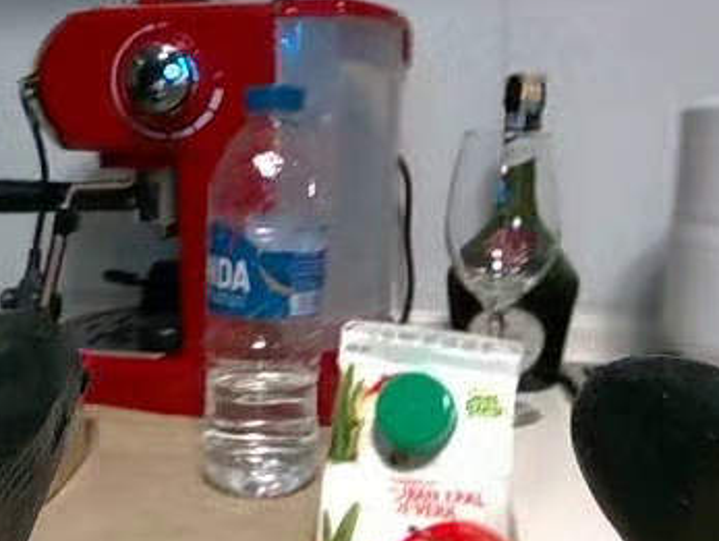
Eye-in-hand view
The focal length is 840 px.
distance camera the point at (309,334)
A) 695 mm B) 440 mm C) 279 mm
B
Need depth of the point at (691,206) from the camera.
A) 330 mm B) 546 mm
B
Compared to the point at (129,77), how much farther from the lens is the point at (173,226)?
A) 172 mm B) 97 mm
B
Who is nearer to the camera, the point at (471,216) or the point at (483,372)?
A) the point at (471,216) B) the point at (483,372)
B
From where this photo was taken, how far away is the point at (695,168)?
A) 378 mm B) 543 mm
B
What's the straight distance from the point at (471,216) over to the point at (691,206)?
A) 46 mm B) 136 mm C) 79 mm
B
